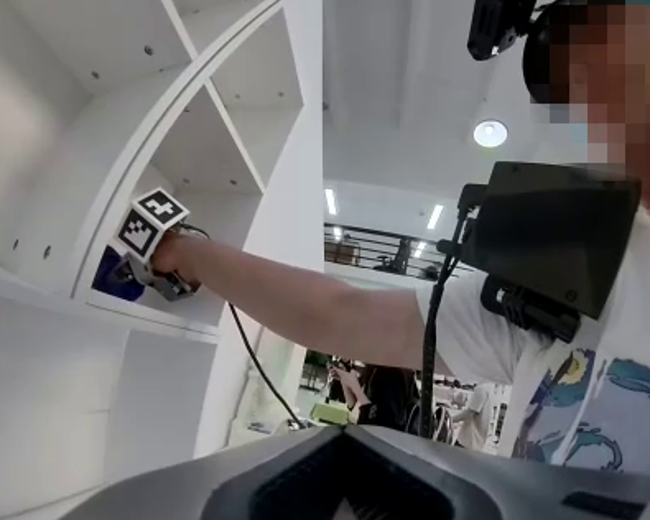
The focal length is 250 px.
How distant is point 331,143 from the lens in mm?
5097

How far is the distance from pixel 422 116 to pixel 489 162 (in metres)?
1.528

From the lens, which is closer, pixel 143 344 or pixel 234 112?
pixel 143 344

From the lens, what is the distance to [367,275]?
459.5 centimetres

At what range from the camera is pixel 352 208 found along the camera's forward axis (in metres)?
5.746

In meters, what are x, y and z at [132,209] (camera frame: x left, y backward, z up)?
(0.268, -0.307, 0.079)

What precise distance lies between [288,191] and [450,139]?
4266mm

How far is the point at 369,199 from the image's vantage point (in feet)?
18.110

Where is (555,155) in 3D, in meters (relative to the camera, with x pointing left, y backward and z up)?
(-4.157, -3.465, 2.147)

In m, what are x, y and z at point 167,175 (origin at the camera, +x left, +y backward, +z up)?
(0.359, -0.523, 0.203)

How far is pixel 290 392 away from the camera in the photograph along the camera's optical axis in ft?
5.573

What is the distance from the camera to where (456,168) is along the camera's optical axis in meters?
4.445

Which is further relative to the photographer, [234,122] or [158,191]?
[234,122]

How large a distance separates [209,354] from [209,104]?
0.410 m

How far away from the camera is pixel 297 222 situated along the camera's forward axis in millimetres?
1471

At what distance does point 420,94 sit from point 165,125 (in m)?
4.929

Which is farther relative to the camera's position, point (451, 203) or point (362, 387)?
point (451, 203)

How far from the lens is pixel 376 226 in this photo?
5.609 m

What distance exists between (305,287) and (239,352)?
31.55 inches

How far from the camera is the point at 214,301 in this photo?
1.455 feet

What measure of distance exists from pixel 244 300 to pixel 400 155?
512.8 centimetres

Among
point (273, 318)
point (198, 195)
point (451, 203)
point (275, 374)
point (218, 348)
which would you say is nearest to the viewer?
point (273, 318)

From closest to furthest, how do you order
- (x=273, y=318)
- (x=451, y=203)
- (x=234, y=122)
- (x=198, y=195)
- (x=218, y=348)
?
(x=273, y=318)
(x=218, y=348)
(x=198, y=195)
(x=234, y=122)
(x=451, y=203)
